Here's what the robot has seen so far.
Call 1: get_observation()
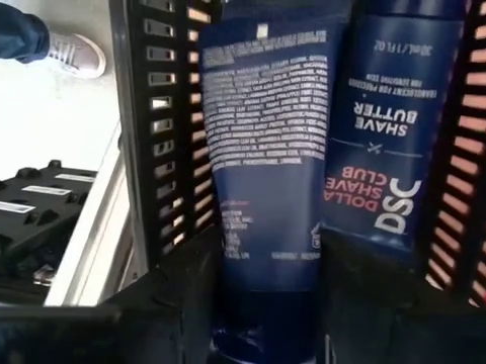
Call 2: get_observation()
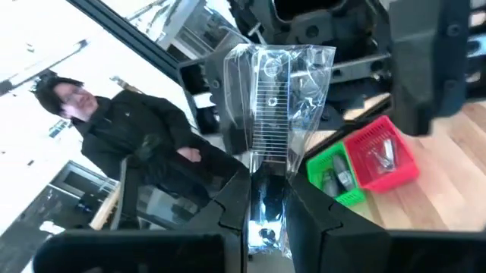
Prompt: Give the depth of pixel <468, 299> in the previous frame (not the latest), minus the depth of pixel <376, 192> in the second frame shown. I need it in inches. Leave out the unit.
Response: -16.6

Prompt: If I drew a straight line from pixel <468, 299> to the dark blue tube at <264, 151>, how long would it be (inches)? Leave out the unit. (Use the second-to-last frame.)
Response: 3.2

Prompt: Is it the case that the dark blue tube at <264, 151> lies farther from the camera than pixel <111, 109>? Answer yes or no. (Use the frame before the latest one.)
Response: no

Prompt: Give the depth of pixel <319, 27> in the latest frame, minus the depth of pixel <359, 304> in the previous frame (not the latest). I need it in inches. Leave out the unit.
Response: 2.8

